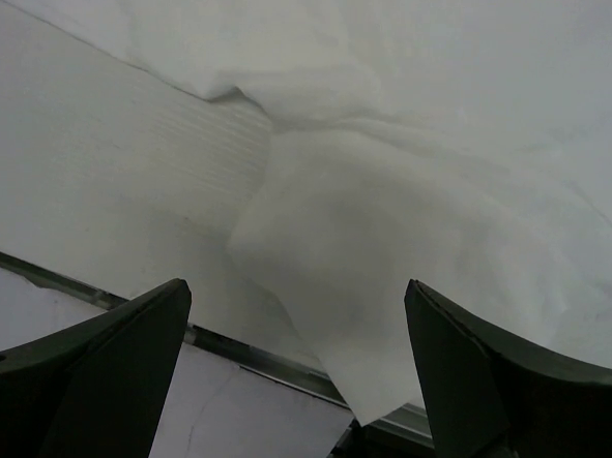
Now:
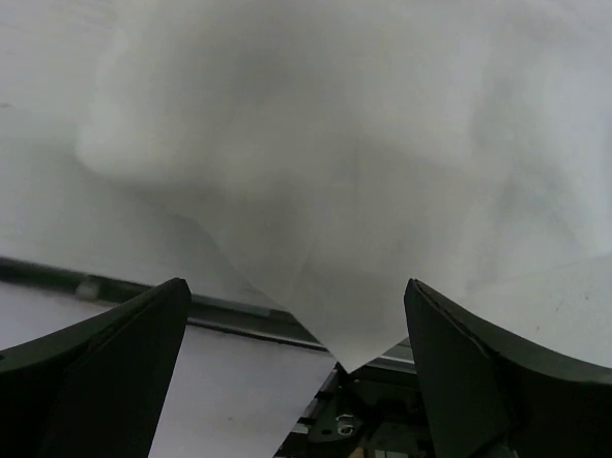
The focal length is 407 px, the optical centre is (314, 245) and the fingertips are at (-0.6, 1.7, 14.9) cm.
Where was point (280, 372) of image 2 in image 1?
[308, 423]
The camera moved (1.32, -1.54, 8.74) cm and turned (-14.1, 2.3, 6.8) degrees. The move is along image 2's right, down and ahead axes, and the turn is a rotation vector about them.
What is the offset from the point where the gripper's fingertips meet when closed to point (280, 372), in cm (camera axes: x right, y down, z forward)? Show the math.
In image 1: (308, 423)
Lens distortion: small
With the camera's turn undone = (308, 423) rotated by (14.1, -2.3, -6.8) degrees = (307, 314)
Disparity in y = 314 - 372 = -58 px
Pixels from centre = 314 - 245 = 69 px
Depth = (focal length * move down - pixels from centre * move ahead) / disparity = (407 * (-1.54) - 69 * 8.74) / (-58) = (-626.78 - 603.06) / (-58) = -1229.84 / (-58) = 21.2 cm
Right of the camera = (x - centre x) * depth / focal length = (280 - 314) * 21.2 / 407 = -1.8 cm
Down from the camera = (y - centre y) * depth / focal length = (372 - 245) * 21.2 / 407 = 6.6 cm
From the fingertips = (right, down, depth) - fingertips = (-1.8, 6.6, 21.2) - (-0.6, 1.7, 14.9) = (-1.2, 4.9, 6.3) cm
Between the fingers? no
